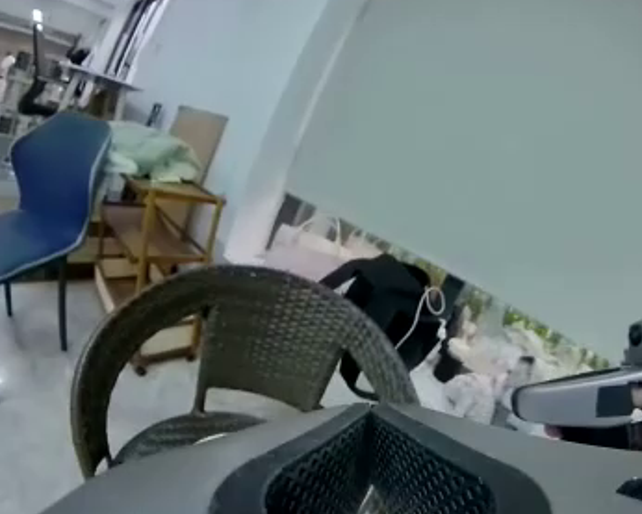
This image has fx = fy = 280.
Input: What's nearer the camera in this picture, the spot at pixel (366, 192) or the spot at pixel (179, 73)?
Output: spot at pixel (366, 192)
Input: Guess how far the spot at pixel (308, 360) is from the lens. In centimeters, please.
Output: 55.6
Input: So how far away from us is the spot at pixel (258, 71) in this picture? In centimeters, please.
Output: 118.6
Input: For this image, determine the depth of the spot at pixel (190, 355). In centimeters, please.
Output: 103.9
